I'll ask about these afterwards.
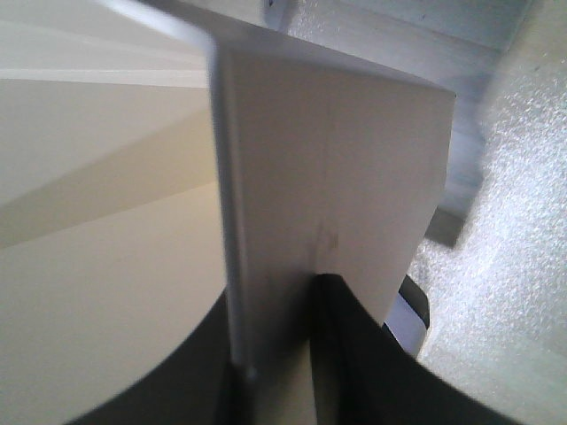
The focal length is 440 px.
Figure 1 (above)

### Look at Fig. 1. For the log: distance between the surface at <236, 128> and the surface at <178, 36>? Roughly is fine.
2 centimetres.

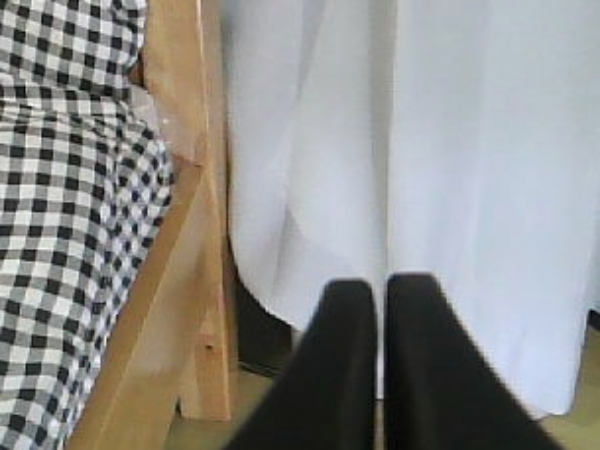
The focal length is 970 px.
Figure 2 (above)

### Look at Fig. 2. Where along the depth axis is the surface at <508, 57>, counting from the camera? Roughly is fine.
95 centimetres.

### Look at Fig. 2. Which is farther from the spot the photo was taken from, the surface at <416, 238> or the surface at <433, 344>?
The surface at <416, 238>.

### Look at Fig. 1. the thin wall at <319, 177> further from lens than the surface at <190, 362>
Yes.

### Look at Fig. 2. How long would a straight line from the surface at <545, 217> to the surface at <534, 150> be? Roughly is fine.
8 centimetres.

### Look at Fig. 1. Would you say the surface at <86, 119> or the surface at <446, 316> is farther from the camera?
The surface at <446, 316>.

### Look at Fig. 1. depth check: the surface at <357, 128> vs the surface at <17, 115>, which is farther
The surface at <17, 115>.

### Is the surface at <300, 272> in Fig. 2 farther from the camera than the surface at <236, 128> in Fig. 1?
Yes.

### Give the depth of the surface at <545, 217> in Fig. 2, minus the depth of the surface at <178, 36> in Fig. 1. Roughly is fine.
96 centimetres.

